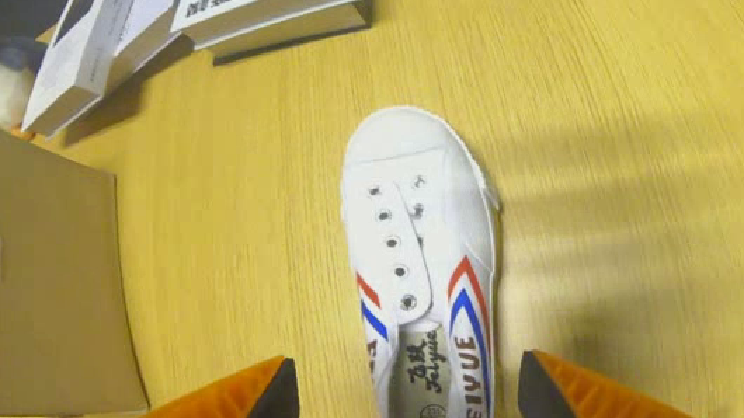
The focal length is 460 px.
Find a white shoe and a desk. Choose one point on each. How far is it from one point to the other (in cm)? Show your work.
White shoe: at (420, 278), depth: about 24.0 cm
Desk: at (688, 153), depth: about 25.8 cm
Gap across the image: about 19.1 cm
Depth gap = 25.8 - 24.0 = 1.8 cm
Total distance = sqrt(gap across the image^2 + depth gap^2) = sqrt(19.1^2 + 1.8^2) = 19.2 cm
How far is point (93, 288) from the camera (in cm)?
33.1
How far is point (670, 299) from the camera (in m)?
0.237
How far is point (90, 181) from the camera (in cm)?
37.8
